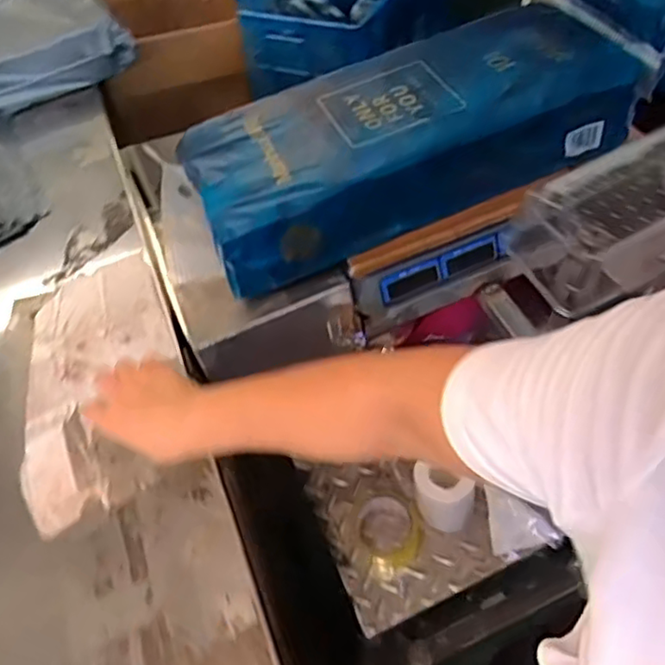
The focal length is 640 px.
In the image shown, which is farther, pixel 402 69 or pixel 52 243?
pixel 52 243

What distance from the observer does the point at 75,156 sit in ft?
3.510

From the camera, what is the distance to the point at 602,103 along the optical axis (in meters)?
0.758

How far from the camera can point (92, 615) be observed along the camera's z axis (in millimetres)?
652

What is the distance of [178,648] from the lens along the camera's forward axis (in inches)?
24.31

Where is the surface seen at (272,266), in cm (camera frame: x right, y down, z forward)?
(-7.0, -7.7, 73.6)

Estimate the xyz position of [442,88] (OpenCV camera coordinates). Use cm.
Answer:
(13.5, -29.9, 76.4)

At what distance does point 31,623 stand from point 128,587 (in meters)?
0.097

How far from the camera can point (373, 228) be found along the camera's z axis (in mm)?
749

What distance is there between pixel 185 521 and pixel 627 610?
512 millimetres

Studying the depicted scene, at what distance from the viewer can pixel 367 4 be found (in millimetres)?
1824

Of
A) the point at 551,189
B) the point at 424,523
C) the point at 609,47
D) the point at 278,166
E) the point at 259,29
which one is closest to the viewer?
the point at 551,189

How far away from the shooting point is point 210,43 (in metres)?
1.361

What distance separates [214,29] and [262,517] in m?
1.011

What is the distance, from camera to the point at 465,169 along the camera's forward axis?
2.455ft

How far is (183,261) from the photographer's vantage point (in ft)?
2.326

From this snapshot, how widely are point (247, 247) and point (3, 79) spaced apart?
771mm

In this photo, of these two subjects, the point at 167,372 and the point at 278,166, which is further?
the point at 278,166

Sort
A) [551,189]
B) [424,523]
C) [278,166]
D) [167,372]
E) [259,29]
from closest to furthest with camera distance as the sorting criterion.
[551,189] < [167,372] < [278,166] < [424,523] < [259,29]

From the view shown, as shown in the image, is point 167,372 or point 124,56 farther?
point 124,56

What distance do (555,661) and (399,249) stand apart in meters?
0.457

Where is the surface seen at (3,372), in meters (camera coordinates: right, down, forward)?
(-0.522, 0.061, 1.019)

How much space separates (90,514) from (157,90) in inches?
41.85
